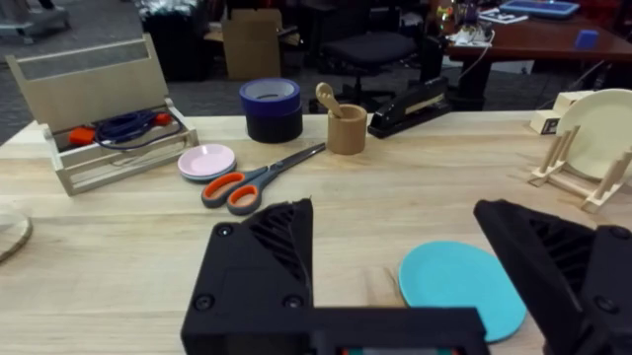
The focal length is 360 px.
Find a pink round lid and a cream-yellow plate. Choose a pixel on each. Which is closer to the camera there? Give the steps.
Pink round lid: at (207, 159), depth ≈ 52.6 cm
Cream-yellow plate: at (599, 111), depth ≈ 45.7 cm
Depths: 45.7 < 52.6
Closer: cream-yellow plate
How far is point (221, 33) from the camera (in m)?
3.182
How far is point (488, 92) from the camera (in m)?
2.748
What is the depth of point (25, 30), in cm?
420.5
